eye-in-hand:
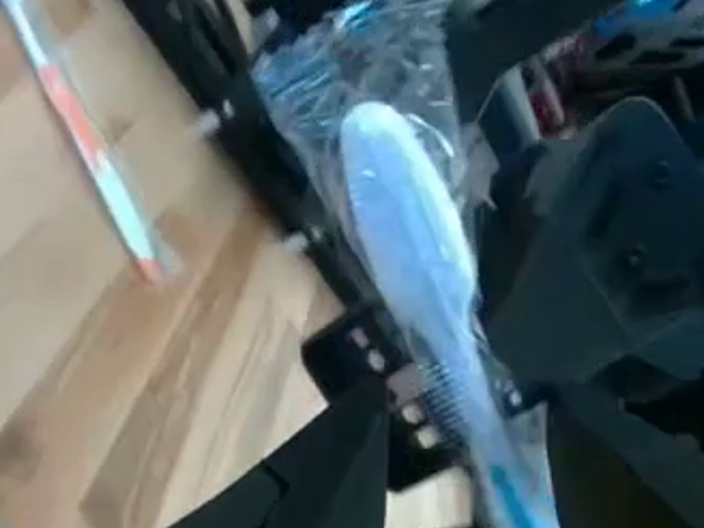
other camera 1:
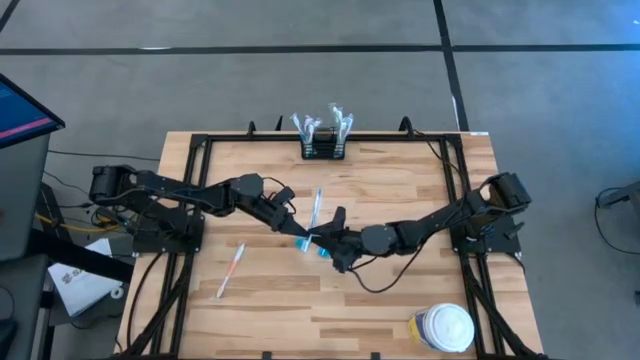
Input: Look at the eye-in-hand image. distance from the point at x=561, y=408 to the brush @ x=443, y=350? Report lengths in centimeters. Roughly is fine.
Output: 2 centimeters
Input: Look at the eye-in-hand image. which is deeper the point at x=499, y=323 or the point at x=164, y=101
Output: The point at x=164, y=101
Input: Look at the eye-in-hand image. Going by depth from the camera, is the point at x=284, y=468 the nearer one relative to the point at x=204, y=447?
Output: Yes
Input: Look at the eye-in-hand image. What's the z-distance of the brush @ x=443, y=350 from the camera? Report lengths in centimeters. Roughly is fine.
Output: 10 centimeters
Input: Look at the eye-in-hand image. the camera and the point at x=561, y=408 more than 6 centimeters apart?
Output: Yes
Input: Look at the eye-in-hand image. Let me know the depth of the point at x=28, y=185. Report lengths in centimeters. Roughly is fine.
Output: 33 centimeters
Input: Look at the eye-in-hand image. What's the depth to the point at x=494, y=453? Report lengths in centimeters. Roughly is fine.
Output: 10 centimeters
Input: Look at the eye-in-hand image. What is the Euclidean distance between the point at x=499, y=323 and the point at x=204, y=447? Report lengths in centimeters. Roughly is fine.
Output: 28 centimeters
